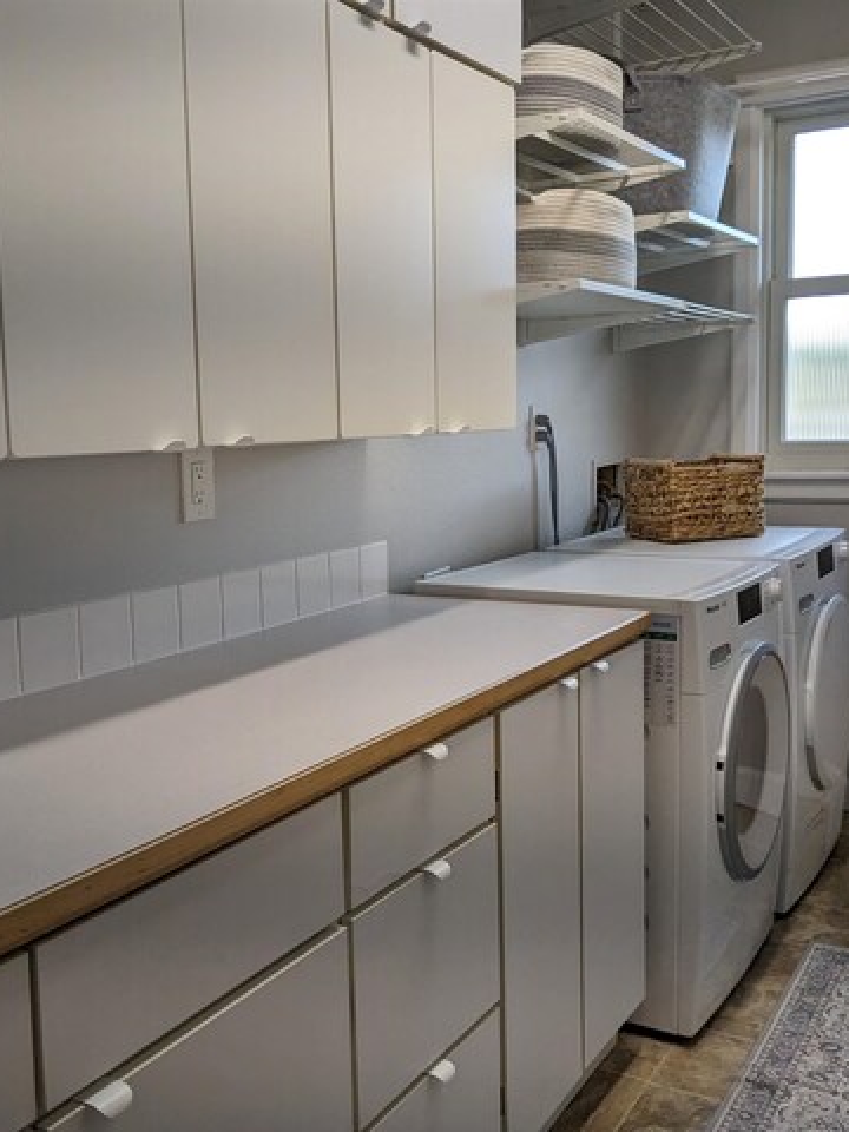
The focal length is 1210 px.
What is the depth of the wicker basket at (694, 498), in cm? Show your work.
Opposite edges: (624, 503), (765, 494)
Real size: about 37.2 cm
Apparent size = sqrt((765 - 624)^2 + (503 - 494)^2) = 141 px
Distance = focal length * real size / apparent size = 1210 * 37.2 / 141 = 319.2 cm
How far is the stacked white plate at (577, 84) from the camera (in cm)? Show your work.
Opposite edges: (516, 89), (624, 88)
Real size: about 21.3 cm
Apparent size = sqrt((624 - 516)^2 + (89 - 88)^2) = 108 px
Distance = focal length * real size / apparent size = 1210 * 21.3 / 108 = 238.6 cm
